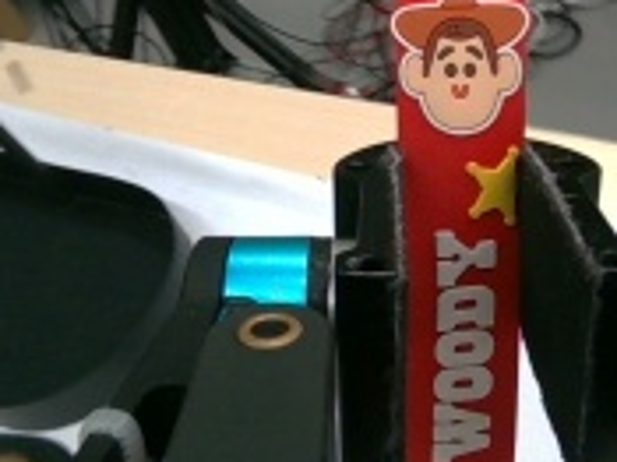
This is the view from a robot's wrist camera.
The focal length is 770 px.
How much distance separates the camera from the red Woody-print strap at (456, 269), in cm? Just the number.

10.3

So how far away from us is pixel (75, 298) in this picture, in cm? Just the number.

48.1

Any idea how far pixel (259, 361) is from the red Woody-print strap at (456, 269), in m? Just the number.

0.045

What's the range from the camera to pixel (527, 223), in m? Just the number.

0.094

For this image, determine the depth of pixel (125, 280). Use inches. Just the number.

18.6

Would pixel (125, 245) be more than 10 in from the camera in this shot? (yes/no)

yes

